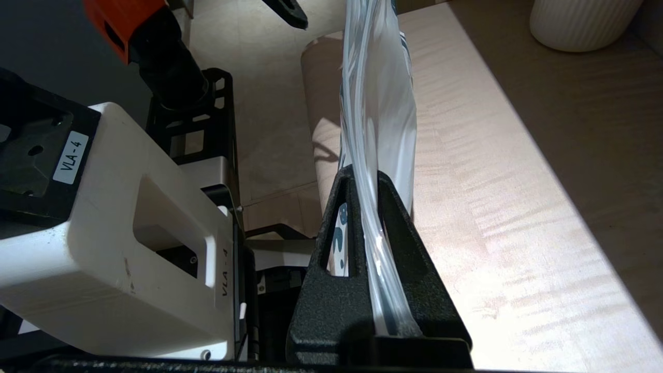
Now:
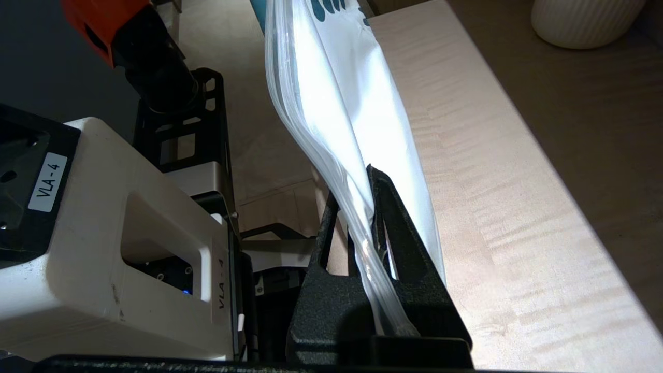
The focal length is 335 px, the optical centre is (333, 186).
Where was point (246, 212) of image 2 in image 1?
[251, 213]
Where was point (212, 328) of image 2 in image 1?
[215, 313]
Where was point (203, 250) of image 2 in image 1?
[208, 239]
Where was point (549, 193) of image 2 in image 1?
[543, 186]
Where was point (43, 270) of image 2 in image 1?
[65, 236]
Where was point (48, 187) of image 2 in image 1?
[71, 162]
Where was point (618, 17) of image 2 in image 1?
[611, 21]
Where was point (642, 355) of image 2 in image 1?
[627, 337]
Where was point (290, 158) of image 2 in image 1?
[295, 161]
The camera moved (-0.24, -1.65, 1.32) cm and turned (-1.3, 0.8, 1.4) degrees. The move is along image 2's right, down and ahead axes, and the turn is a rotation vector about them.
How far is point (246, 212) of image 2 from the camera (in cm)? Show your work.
In image 1: (251, 213)
Lens distortion: small
Corrected for the turn = (251, 213) rotated by (1.3, -0.8, -1.4) degrees = (247, 207)
Shift in y = 207 - 212 = -5 px, too small to triangulate
Estimated depth: about 124.1 cm
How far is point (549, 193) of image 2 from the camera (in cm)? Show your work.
In image 1: (543, 186)
Lens distortion: small
Corrected for the turn = (543, 186) rotated by (1.3, -0.8, -1.4) degrees = (536, 173)
Shift in y = 173 - 193 = -20 px
Pixels from centre = 173 - 186 = -13 px
Depth = (focal length * move down - pixels from centre * move ahead) / shift = (335 * (-1.65) - (-13) * 1.32) / (-20) = (-552.75 - (-17.16)) / (-20) = -535.59 / (-20) = 26.8 cm
